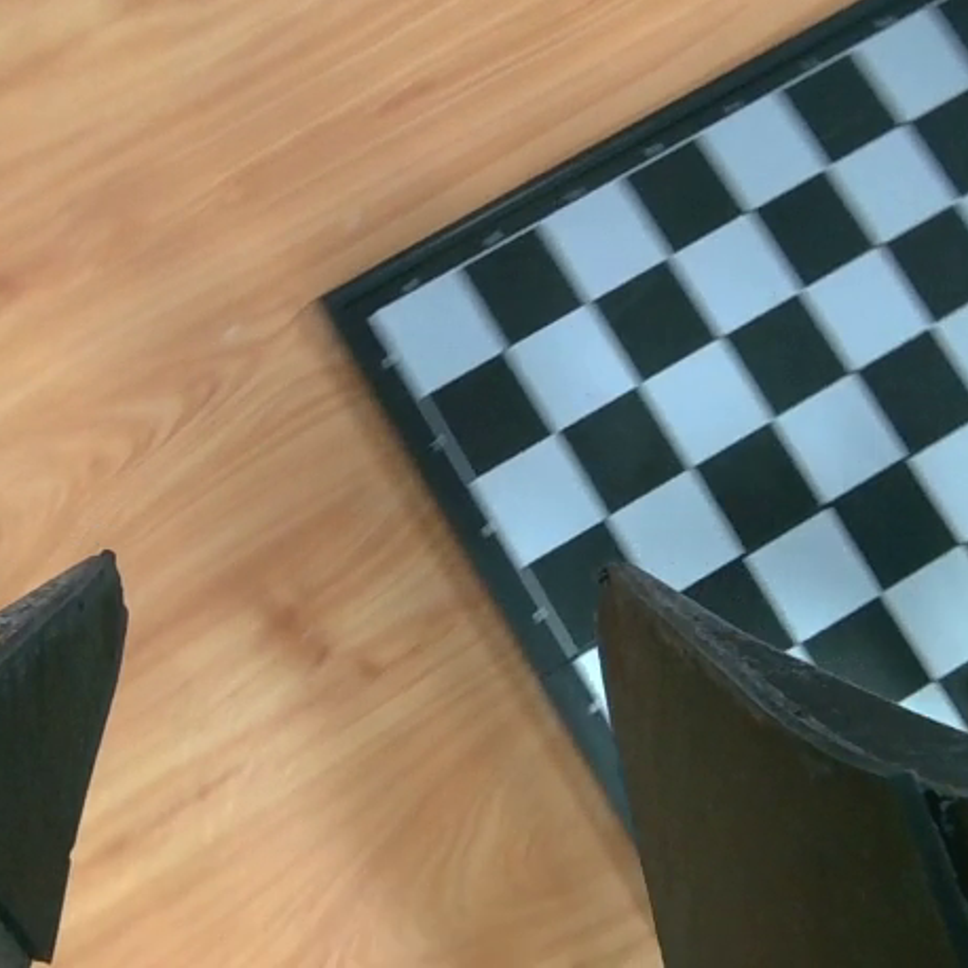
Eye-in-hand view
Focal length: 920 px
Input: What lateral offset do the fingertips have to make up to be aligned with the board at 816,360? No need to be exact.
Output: My estimate is 7 inches right.
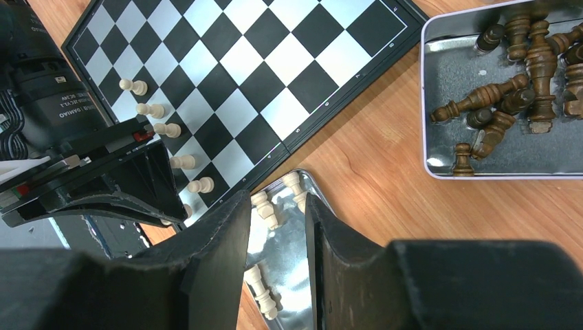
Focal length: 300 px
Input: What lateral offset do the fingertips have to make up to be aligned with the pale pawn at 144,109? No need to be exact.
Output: My estimate is 6 inches left.
